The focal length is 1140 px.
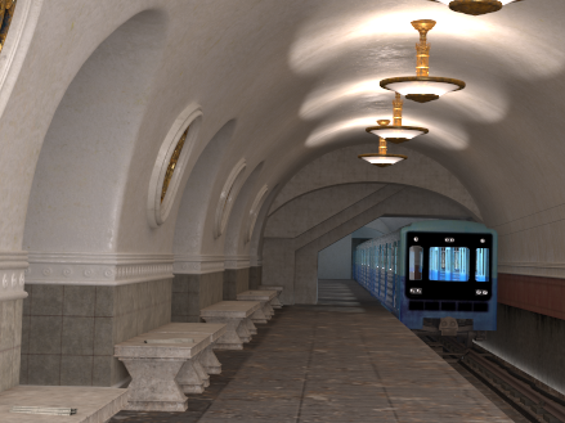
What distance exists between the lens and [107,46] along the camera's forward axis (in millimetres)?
8358

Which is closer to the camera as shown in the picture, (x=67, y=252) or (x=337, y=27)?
(x=67, y=252)

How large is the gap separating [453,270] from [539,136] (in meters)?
8.33

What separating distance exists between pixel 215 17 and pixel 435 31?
535 centimetres

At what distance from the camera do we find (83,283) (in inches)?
356

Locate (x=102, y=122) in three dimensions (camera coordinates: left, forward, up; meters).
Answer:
(1.39, 8.88, 0.69)

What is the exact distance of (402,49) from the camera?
1498 cm

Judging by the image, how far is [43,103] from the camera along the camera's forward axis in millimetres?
6167

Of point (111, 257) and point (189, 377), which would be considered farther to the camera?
point (189, 377)

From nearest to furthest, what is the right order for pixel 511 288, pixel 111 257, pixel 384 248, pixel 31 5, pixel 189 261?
pixel 31 5, pixel 111 257, pixel 189 261, pixel 511 288, pixel 384 248

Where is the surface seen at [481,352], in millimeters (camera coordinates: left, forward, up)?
(-4779, 27253, -3385)

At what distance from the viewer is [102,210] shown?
29.7 ft

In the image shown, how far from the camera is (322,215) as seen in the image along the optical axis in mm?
28451

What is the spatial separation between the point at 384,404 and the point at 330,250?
183 feet

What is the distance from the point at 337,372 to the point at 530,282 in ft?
34.0

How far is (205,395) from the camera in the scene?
10132mm

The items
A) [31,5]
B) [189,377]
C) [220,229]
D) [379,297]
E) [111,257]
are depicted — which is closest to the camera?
[31,5]

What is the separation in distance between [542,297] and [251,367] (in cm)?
936

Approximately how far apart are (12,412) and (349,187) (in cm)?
2343

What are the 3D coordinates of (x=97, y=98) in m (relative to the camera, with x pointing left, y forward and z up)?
(1.41, 8.75, 0.86)

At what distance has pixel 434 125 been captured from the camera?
22.2 meters

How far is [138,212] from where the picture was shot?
990 centimetres

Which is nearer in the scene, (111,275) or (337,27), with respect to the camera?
(111,275)
